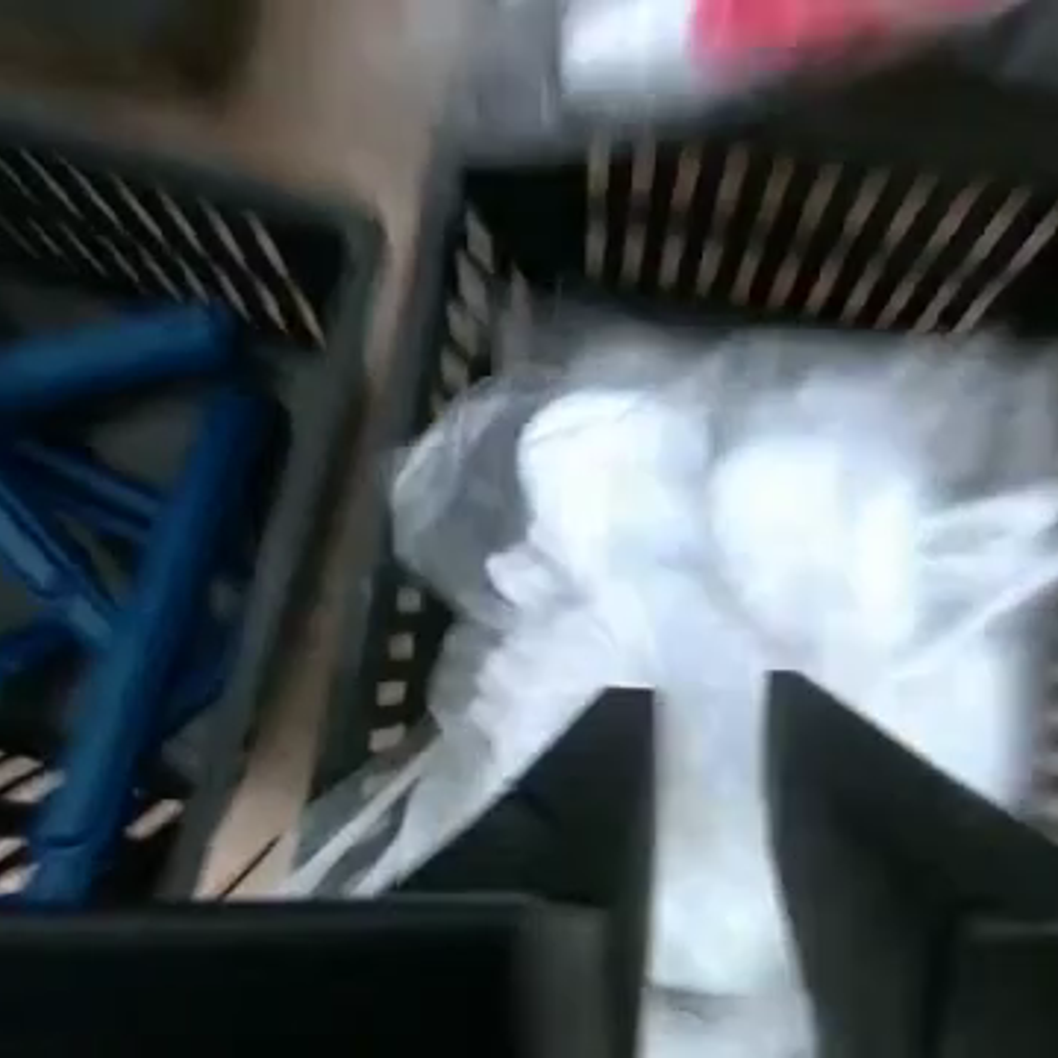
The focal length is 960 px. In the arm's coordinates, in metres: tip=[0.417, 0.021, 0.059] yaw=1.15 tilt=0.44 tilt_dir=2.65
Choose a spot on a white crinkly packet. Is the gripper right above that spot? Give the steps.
White crinkly packet: pixel (695, 747)
Where the gripper would land: (702, 703)
Offset right in the image ≈ -0.001 m
Offset up in the image ≈ -0.005 m
Image right, in the arm's axes = (cos(yaw), sin(yaw)) = (cos(1.15), sin(1.15)) = (0.408, 0.913)
Image up, in the arm's axes = (-sin(yaw), cos(yaw)) = (-0.913, 0.408)
Move = offset right · image right + offset up · image up = -0.001 · (0.408, 0.913) + (-0.005) · (-0.913, 0.408) = (0.004, -0.003) m
Target = tip + move = (0.417, 0.021) + (0.004, -0.003) = (0.421, 0.018) m
Length of the move = √(0.004² + (-0.003)²) = 0.005 m
Lined up (within 0.02 m)? 0.005 < 0.02, so yes
